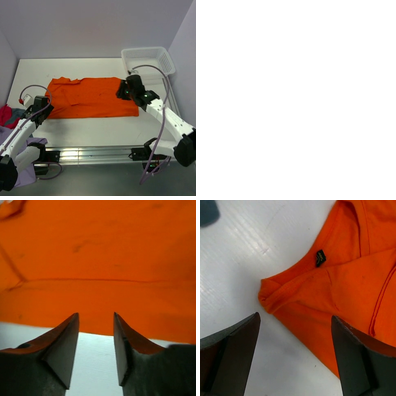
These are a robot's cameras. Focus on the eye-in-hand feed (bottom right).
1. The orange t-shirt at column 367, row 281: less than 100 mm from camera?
no
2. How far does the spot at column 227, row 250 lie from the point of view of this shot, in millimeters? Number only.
182
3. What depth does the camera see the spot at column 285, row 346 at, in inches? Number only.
8.9
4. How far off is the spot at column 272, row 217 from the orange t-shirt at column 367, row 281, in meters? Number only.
0.163
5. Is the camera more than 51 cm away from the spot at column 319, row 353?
no
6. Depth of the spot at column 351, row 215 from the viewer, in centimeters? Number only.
21.6
